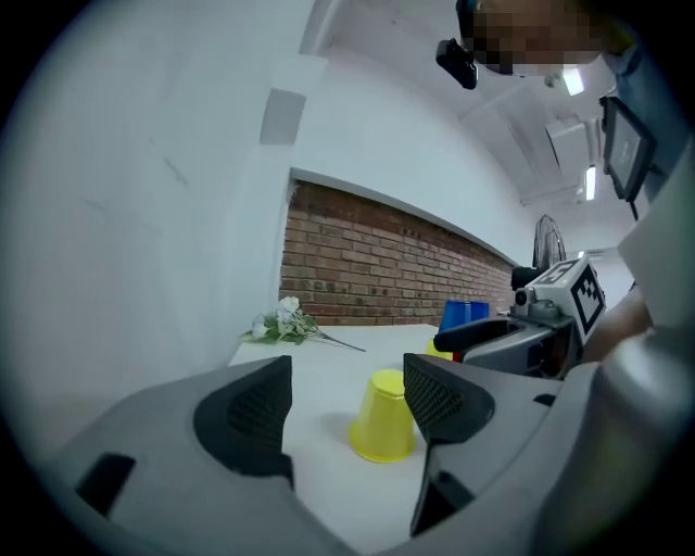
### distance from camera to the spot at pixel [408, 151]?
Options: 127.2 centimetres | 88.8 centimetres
88.8 centimetres

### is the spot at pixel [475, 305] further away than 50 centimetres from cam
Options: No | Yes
No

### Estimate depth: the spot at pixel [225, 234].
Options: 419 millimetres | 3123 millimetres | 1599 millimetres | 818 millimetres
419 millimetres

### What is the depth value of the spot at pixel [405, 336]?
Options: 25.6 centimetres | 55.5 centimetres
55.5 centimetres

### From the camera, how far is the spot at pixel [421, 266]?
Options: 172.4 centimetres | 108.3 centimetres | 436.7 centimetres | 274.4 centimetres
108.3 centimetres

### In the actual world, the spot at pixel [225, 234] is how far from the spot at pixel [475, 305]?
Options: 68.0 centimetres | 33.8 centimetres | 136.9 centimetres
68.0 centimetres

